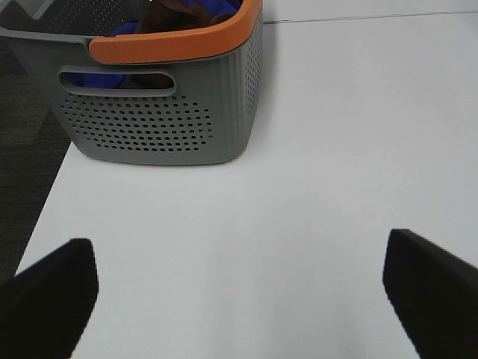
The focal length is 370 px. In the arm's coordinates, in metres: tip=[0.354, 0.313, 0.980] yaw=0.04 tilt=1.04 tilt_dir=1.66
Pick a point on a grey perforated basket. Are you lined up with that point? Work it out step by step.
Grey perforated basket: at (157, 127)
Going straight down, the gripper lands: below the image
Error right in the image ~ -0.102 m
Error up in the image ~ 0.246 m
Image right, in the arm's axes = (cos(yaw), sin(yaw)) = (cos(0.04), sin(0.04)) = (0.999, 0.040)
Image up, in the arm's axes = (-sin(yaw), cos(yaw)) = (-0.040, 0.999)
Move = error right * image right + error up * image up = -0.102 * (0.999, 0.040) + 0.246 * (-0.040, 0.999) = (-0.112, 0.242) m
Target = tip + move = (0.354, 0.313) + (-0.112, 0.242) = (0.242, 0.555) m
Length of the move = sqrt((-0.112)**2 + 0.242**2) = 0.267 m
Lined up (within 0.02 m)? 0.267 >= 0.02, so no
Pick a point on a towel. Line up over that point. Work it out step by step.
Towel: at (178, 12)
Going straight down, the gripper lands: below the image
Error right in the image ~ -0.087 m
Error up in the image ~ 0.411 m
Image right, in the arm's axes = (cos(yaw), sin(yaw)) = (cos(0.04), sin(0.04)) = (0.999, 0.040)
Image up, in the arm's axes = (-sin(yaw), cos(yaw)) = (-0.040, 0.999)
Move = error right * image right + error up * image up = -0.087 * (0.999, 0.040) + 0.411 * (-0.040, 0.999) = (-0.103, 0.407) m
Target = tip + move = (0.354, 0.313) + (-0.103, 0.407) = (0.251, 0.720) m
Length of the move = sqrt((-0.103)**2 + 0.407**2) = 0.420 m
Lined up before moving (within 0.02 m)? 0.420 >= 0.02, so no
